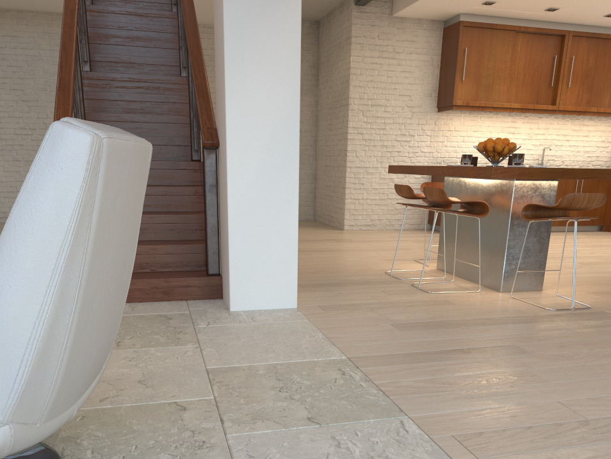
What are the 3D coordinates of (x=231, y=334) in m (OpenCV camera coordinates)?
(-0.41, 0.58, 3.06)

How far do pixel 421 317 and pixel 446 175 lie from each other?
1.28 m

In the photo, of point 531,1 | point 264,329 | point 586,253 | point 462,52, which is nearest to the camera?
point 264,329

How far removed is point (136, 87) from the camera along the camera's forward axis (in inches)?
217

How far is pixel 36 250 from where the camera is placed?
45.7 inches

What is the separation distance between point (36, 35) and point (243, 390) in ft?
25.6

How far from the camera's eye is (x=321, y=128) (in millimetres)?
9312

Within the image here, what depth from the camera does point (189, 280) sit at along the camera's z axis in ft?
12.5

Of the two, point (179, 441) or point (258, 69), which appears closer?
point (179, 441)

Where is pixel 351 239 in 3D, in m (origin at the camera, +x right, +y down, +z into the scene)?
(0.59, 0.13, 7.30)

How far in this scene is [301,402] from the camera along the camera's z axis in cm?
215

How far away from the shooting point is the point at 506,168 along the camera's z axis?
3.77m

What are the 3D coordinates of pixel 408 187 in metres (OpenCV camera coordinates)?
(0.84, -0.33, 4.67)

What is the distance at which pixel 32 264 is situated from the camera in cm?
116

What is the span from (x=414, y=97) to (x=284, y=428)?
708 cm

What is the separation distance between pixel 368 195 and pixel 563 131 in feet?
10.8

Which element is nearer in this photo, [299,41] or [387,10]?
[299,41]

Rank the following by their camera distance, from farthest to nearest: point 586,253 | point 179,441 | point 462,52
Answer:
point 462,52
point 586,253
point 179,441

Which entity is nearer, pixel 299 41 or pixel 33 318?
pixel 33 318

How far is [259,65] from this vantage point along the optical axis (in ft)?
11.4

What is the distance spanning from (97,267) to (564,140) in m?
9.07

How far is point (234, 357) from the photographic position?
268 cm

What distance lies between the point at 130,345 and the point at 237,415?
104cm
